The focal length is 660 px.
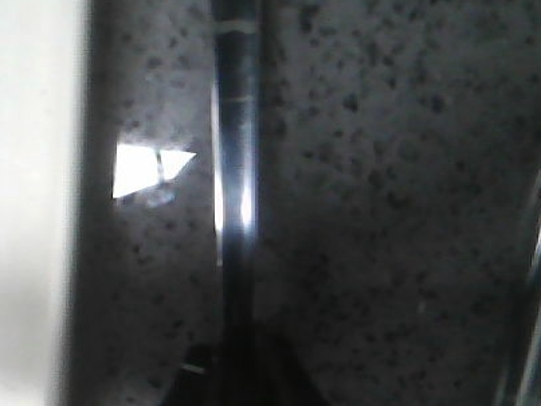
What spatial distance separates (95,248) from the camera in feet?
0.395

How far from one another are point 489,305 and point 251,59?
0.063 meters

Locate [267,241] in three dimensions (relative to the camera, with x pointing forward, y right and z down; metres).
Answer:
(0.121, -0.001, 0.007)

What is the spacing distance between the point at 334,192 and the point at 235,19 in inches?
1.37

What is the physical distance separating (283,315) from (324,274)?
1.1 cm

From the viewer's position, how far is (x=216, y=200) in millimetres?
117

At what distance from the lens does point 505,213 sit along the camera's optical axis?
0.397 feet

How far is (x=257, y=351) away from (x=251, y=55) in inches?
1.93

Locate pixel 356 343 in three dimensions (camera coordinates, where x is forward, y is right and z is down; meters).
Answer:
(0.127, 0.016, 0.027)

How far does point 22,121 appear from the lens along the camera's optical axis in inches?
4.45

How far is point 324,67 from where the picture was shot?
11.4 centimetres

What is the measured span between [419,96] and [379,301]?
3.8 centimetres

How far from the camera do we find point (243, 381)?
0.119 metres

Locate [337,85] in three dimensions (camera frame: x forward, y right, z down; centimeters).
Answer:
(11.5, 1.1, -2.0)

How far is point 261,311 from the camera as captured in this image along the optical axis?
0.125 m

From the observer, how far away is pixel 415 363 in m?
0.129

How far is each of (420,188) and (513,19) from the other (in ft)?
0.103

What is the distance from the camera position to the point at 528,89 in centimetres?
11.6
